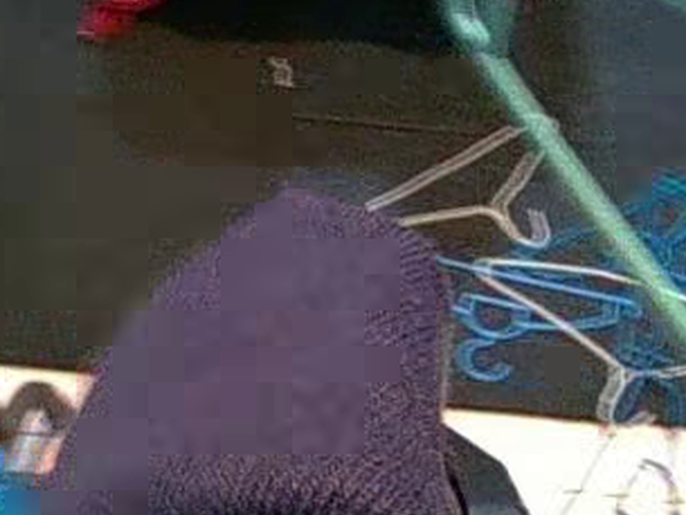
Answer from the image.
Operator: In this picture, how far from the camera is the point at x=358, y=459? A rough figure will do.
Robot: 8 cm
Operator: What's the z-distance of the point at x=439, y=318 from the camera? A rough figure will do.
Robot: 11 cm
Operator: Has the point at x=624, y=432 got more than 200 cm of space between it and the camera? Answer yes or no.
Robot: no
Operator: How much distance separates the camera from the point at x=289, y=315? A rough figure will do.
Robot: 10 cm
